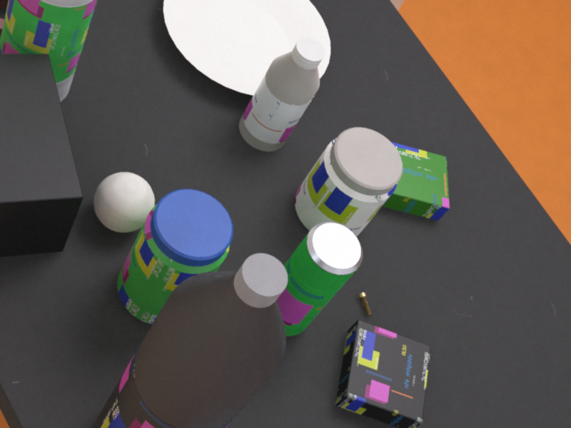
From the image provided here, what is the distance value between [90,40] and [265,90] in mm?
204

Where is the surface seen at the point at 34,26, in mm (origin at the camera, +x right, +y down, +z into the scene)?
(-225, -168, 919)

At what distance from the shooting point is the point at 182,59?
1119 mm

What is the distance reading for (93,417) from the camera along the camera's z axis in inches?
34.24

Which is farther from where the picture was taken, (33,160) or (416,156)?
(416,156)

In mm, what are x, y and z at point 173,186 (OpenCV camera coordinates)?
(-112, -28, 1025)

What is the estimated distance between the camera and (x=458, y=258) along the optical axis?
1.112m

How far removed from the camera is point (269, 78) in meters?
1.023

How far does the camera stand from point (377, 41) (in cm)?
125.0

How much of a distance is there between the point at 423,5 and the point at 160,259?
1.927 m

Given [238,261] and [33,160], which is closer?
[33,160]

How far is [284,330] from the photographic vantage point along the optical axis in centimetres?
69.6

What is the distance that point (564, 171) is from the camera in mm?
2492

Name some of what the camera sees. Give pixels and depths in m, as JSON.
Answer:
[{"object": "jar", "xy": [350, 180], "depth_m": 0.979}, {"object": "can", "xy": [317, 273], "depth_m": 0.883}]

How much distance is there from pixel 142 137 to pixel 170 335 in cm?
41.4

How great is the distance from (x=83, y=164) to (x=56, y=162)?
125 millimetres

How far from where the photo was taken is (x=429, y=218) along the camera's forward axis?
44.39 inches

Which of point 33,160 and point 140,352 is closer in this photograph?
point 140,352
